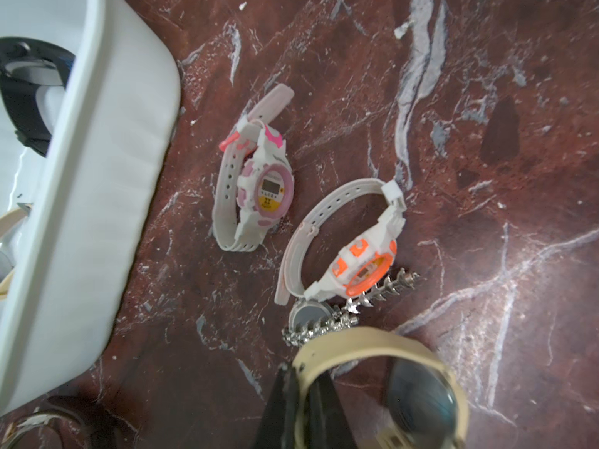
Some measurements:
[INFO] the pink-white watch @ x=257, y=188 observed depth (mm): 121
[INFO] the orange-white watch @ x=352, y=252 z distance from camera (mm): 104
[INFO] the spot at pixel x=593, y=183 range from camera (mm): 106
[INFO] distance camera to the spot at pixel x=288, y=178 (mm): 135
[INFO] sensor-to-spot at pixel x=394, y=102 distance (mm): 133
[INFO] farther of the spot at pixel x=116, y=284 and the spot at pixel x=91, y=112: spot at pixel x=116, y=284
